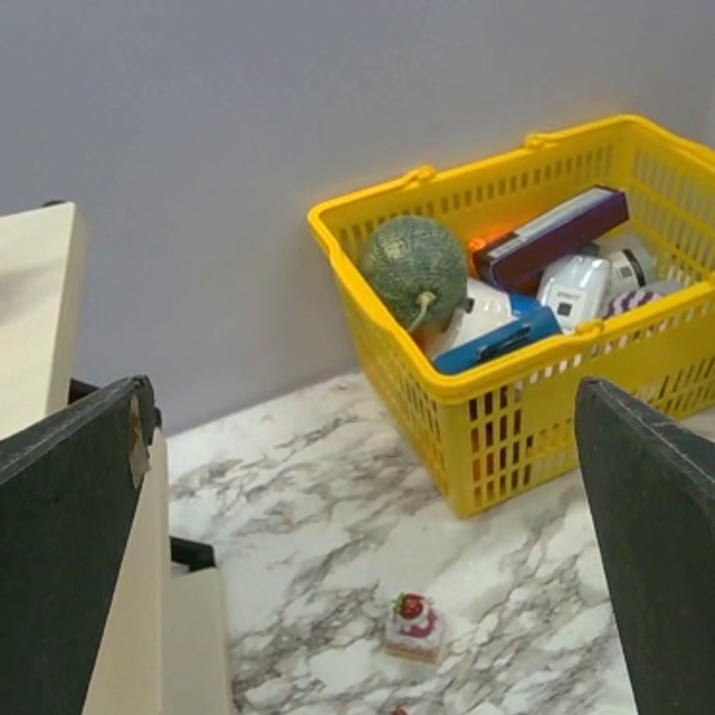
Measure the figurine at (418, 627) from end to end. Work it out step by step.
True size ~ 4.9 cm
Edge pixels: (387, 623), (442, 631)
Size in the image = sqrt((442 - 387)**2 + (631 - 623)**2) = 56 px
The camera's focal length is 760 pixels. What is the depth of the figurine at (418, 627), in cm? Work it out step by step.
Depth = focal length * true size / size in the image = 760 * 4.9 / 56 = 66.5 cm
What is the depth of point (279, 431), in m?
0.89
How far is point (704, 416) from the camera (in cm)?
86.1
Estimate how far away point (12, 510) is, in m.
0.10
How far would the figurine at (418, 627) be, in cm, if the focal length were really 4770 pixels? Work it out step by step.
Depth = focal length * true size / size in the image = 4770 * 4.9 / 56 = 417.4 cm
